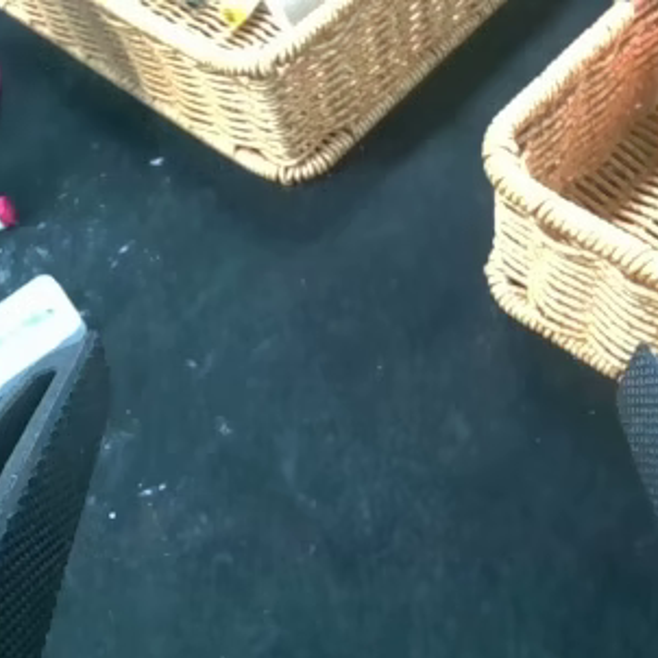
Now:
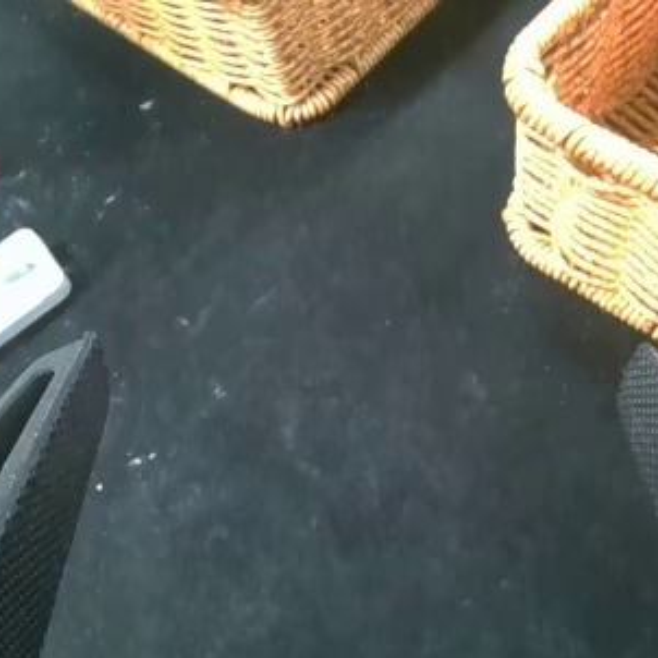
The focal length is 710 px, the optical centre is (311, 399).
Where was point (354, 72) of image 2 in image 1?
[349, 137]
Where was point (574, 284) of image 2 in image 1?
[548, 333]
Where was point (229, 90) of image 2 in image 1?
[235, 151]
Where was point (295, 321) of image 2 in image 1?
[295, 364]
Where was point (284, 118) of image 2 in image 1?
[285, 178]
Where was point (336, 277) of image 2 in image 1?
[333, 324]
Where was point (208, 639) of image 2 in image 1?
[213, 657]
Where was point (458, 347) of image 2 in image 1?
[444, 389]
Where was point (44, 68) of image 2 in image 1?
[62, 126]
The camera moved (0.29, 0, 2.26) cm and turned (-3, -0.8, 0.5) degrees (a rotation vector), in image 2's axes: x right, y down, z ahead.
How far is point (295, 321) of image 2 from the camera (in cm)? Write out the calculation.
Match in image 1: (295, 364)
Lens distortion: small
Corrected for the turn = (295, 364) rotated by (3, 0.8, -0.5) degrees = (304, 327)
Parallax in x = 304 - 295 = 9 px, too small to triangulate
Depth: about 26.1 cm
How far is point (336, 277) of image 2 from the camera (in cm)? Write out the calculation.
Match in image 1: (333, 324)
Lens distortion: small
Corrected for the turn = (333, 324) rotated by (3, 0.8, -0.5) degrees = (342, 286)
Parallax in y = 286 - 277 = 9 px, too small to triangulate
Depth: about 26.5 cm
